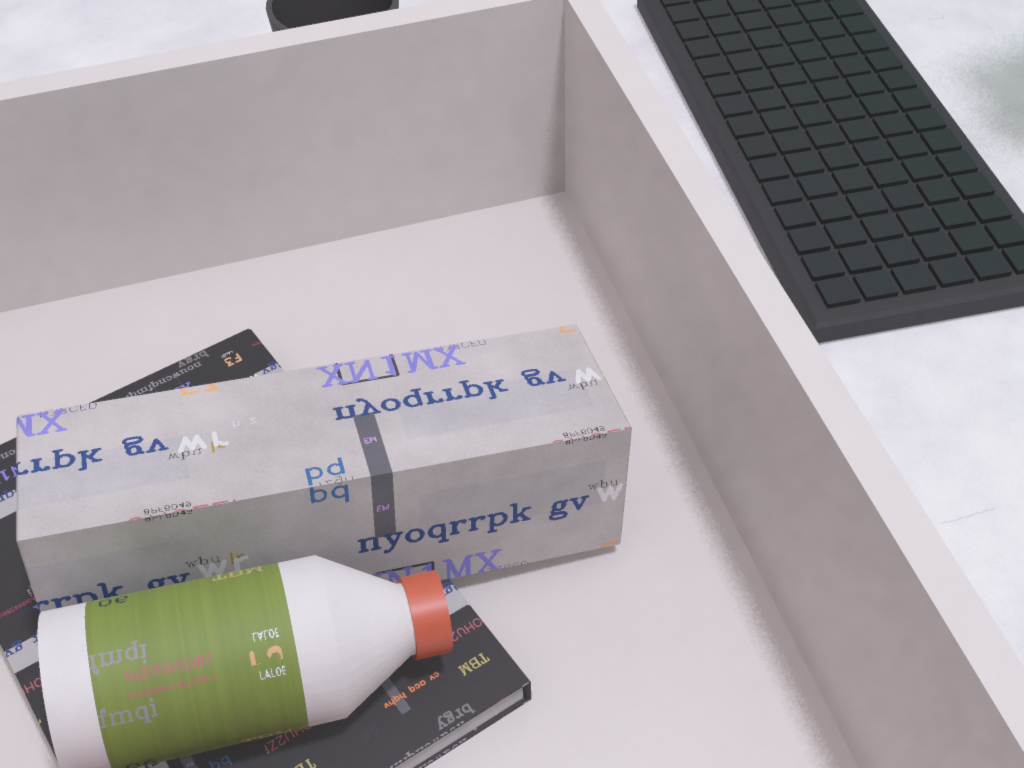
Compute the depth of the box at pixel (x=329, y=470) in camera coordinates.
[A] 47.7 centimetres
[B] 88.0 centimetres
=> A
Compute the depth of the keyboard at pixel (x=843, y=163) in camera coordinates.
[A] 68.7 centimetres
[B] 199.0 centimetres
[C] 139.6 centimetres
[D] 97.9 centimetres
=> A
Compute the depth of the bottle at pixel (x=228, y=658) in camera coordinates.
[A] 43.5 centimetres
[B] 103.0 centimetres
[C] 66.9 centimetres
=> A
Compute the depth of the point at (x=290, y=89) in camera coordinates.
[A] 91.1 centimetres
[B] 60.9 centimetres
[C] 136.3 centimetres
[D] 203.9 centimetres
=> B
